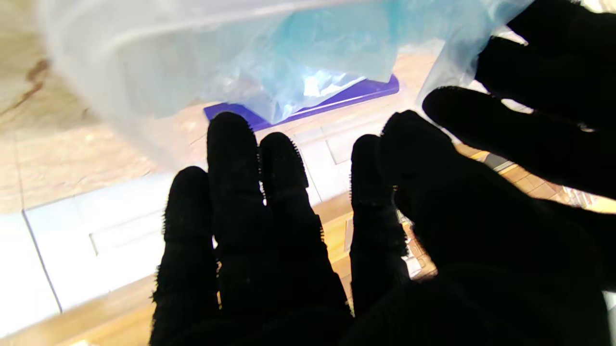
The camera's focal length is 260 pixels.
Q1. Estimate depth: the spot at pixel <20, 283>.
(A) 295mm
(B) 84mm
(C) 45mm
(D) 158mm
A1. A

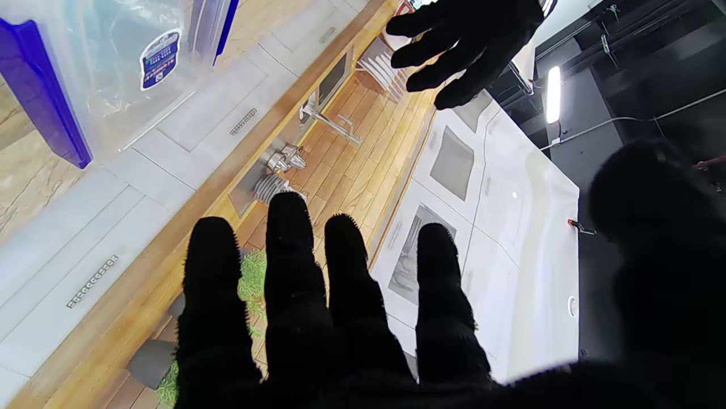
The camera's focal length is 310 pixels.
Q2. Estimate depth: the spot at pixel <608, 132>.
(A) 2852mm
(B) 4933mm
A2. A

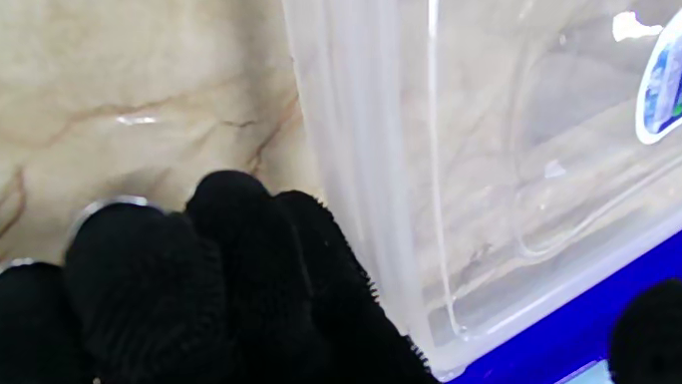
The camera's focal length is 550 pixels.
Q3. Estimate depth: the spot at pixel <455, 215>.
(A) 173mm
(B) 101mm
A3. A

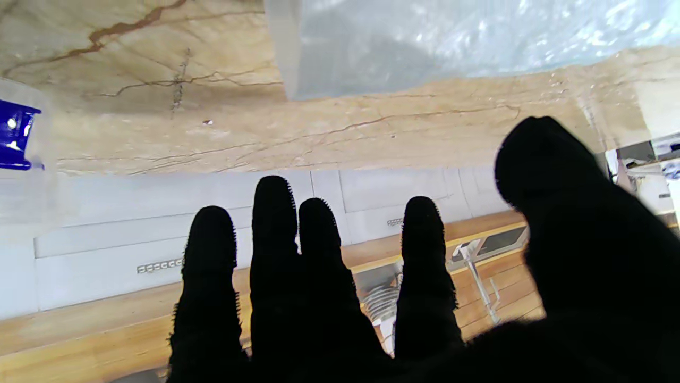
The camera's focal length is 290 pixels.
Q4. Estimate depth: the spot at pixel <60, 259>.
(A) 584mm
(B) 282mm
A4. B

